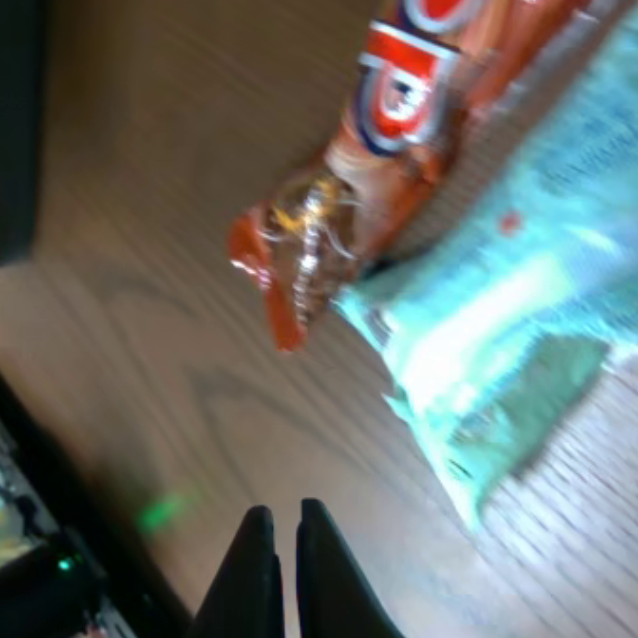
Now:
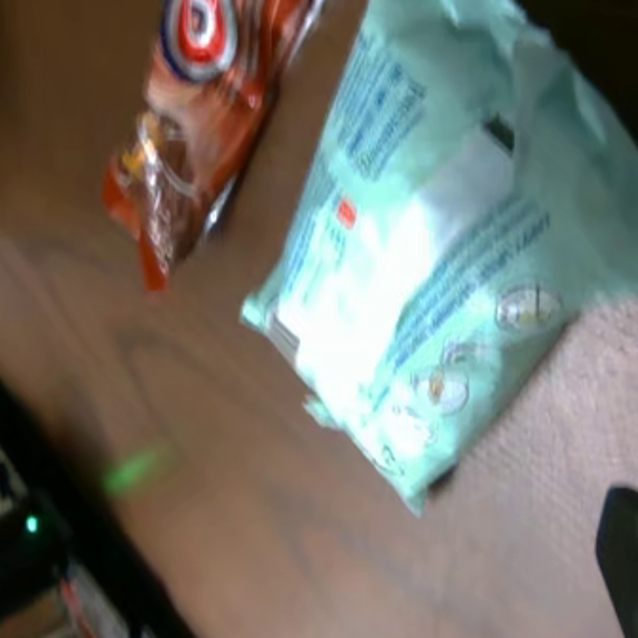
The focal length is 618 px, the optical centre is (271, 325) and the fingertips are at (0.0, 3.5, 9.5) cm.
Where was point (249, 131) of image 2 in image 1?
[420, 203]
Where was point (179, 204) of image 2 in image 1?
[334, 265]
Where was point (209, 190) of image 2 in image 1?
[368, 256]
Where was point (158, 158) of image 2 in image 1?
[324, 222]
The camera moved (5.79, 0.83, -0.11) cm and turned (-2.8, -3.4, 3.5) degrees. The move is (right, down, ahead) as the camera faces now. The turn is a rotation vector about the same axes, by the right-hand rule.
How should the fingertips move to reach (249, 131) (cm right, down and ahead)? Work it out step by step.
Match in image 1: (420, 203)
Lens distortion: small
Corrected for the turn = (420, 203) rotated by (2.8, 3.4, -3.5) degrees = (452, 159)
Parallax in x = 452 - 249 = 203 px
Pixels from centre = 452 - 271 = 181 px
Depth = (focal length * move right - pixels from centre * move ahead) / parallax = (618 * 5.79 - 181 * (-0.11)) / 203 = (3578.22 - (-19.91)) / 203 = 3598.13 / 203 = 17.7 cm
Right of the camera = (x - centre x) * depth / focal length = (249 - 271) * 17.7 / 618 = -0.6 cm
Down from the camera = (y - centre y) * depth / focal length = (131 - 325) * 17.7 / 618 = -5.6 cm
From the fingertips = (right, down, depth) - fingertips = (-0.6, -5.6, 17.7) - (0.0, 3.5, 9.5) = (-0.6, -9.1, 8.2) cm
Is that point where the fingertips would close? no
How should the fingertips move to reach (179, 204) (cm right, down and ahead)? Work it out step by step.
Match in image 1: (334, 265)
Lens distortion: small
Corrected for the turn = (334, 265) rotated by (2.8, 3.4, -3.5) degrees = (367, 229)
Parallax in x = 367 - 179 = 188 px
Pixels from centre = 367 - 271 = 96 px
Depth = (focal length * move right - pixels from centre * move ahead) / parallax = (618 * 5.79 - 96 * (-0.11)) / 188 = (3578.22 - (-10.56)) / 188 = 3588.78 / 188 = 19.1 cm
Right of the camera = (x - centre x) * depth / focal length = (179 - 271) * 19.1 / 618 = -2.8 cm
Down from the camera = (y - centre y) * depth / focal length = (204 - 325) * 19.1 / 618 = -3.7 cm
From the fingertips = (right, down, depth) - fingertips = (-2.8, -3.7, 19.1) - (0.0, 3.5, 9.5) = (-2.8, -7.2, 9.6) cm
Is that point where the fingertips would close? no
